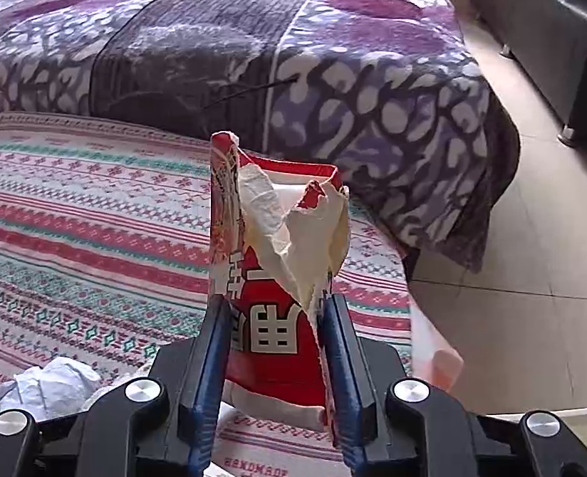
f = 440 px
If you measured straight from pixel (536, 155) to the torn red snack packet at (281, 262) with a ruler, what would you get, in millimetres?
1149 mm
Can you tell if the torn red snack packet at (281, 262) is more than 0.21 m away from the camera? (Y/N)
N
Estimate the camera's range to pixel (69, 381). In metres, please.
0.253 m
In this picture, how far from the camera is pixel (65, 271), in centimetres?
35.8 cm
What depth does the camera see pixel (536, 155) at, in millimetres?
1032 mm
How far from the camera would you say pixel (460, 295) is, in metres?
0.700 m
